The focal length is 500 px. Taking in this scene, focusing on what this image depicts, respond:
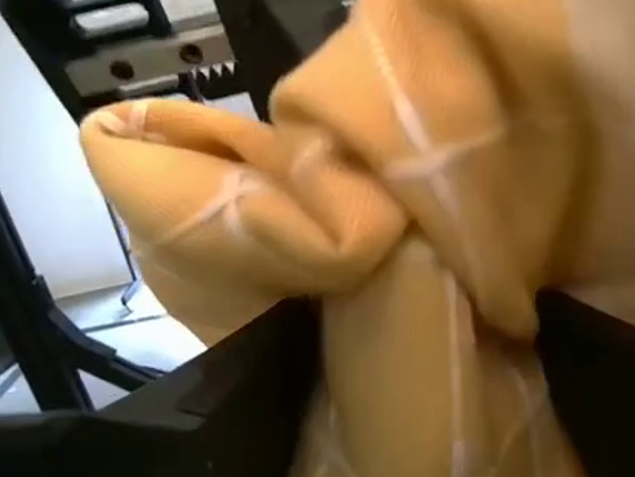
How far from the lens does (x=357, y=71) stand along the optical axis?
8.2 cm

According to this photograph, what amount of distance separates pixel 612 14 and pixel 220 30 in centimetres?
10.5

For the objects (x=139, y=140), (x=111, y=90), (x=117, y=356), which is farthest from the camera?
(x=117, y=356)

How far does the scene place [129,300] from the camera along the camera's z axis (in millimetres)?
3343

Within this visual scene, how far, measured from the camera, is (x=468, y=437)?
0.080 m

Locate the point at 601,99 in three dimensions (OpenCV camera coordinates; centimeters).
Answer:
(4.6, -2.3, 7.6)

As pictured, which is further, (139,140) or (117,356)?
(117,356)

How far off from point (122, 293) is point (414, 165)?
11.915 feet

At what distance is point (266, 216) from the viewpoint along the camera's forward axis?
0.082 m

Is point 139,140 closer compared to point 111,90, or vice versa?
point 139,140

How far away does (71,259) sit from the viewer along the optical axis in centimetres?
347.7

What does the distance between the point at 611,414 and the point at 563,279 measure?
0.101 feet

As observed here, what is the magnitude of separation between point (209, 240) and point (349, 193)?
0.026m

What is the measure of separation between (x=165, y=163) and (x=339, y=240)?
0.115 ft

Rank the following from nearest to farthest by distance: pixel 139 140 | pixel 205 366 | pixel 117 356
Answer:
pixel 205 366 → pixel 139 140 → pixel 117 356

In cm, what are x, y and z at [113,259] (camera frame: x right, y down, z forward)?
(-130.9, 13.2, 343.8)

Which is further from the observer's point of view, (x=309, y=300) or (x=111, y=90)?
(x=111, y=90)

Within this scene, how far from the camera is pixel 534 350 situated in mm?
95

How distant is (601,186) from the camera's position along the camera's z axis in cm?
8.3

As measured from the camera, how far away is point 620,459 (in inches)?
2.80

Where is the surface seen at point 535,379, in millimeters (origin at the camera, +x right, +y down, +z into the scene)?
(41, 27, 91)

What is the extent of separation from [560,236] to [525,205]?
1.2 cm

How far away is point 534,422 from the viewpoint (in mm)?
87
